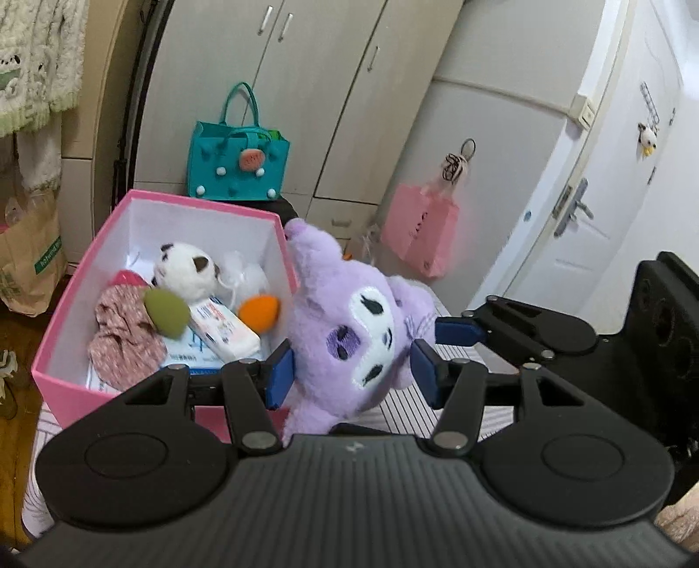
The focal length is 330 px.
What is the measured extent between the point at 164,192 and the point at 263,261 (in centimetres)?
76.9

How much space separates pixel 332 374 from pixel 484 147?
1088mm

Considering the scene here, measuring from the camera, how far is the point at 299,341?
0.14m

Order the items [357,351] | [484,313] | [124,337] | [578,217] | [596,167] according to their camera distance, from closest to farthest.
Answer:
[357,351] → [484,313] → [124,337] → [596,167] → [578,217]

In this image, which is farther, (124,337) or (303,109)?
(303,109)

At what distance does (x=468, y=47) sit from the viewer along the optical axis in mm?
1043

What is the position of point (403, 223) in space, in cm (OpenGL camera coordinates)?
(19.3, 17.2, -122.8)

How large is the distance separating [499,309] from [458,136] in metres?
1.09

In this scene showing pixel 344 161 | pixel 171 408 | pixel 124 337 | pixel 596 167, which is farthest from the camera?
pixel 344 161

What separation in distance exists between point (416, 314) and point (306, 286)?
60mm

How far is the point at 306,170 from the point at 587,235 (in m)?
1.15

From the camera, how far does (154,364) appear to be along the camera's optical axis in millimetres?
255

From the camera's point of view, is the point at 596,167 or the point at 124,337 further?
the point at 596,167

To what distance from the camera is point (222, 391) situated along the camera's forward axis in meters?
0.09

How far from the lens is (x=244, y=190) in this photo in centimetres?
93.3

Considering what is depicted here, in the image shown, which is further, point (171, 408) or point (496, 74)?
point (496, 74)

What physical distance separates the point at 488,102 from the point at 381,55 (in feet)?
1.41

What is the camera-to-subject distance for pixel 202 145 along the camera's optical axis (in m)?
0.77

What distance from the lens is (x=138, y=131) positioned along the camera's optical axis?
61.8 centimetres

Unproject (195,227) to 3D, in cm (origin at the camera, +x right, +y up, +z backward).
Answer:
(-20.2, 5.3, -38.4)

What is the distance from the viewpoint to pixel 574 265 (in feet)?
3.73

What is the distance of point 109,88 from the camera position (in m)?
0.74

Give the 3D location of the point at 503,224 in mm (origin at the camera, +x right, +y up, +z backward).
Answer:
(472, 140, -941)
